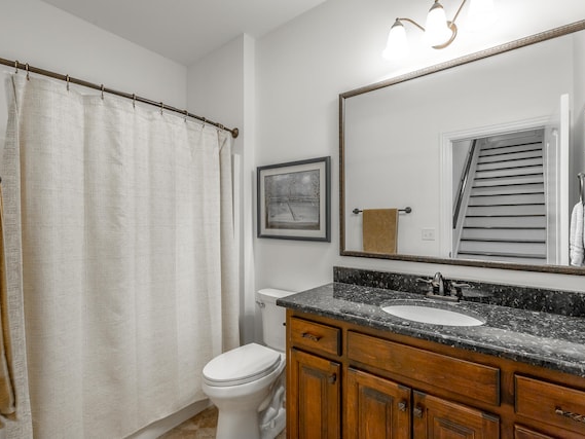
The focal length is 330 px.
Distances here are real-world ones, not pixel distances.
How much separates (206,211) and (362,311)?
1.20 m

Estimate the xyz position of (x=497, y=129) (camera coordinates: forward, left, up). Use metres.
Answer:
(1.47, -0.90, 0.40)

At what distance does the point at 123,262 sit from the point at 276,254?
0.97m

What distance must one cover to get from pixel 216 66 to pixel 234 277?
5.28 ft

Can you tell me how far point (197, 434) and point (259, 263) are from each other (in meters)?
1.11

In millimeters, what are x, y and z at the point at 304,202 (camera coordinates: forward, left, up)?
(2127, -78, 113)

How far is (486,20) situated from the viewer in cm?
140

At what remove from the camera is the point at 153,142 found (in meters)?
1.87

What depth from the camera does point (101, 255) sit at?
1.64 m

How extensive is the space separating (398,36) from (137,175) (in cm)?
152

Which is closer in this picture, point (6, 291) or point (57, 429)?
point (6, 291)

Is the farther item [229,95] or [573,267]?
[229,95]

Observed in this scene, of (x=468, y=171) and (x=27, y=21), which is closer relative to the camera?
(x=468, y=171)

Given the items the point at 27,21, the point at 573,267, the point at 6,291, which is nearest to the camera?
the point at 6,291

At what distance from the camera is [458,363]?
110cm

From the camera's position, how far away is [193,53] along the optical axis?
8.47 ft

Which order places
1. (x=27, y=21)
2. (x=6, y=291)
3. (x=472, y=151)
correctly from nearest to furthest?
1. (x=6, y=291)
2. (x=472, y=151)
3. (x=27, y=21)

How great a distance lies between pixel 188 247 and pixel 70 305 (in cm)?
68

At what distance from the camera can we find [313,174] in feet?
6.81

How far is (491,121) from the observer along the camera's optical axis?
1.48 metres

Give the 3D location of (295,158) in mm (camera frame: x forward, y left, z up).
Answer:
(2169, -19, 398)

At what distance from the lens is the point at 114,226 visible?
168cm

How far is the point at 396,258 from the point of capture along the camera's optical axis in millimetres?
1747
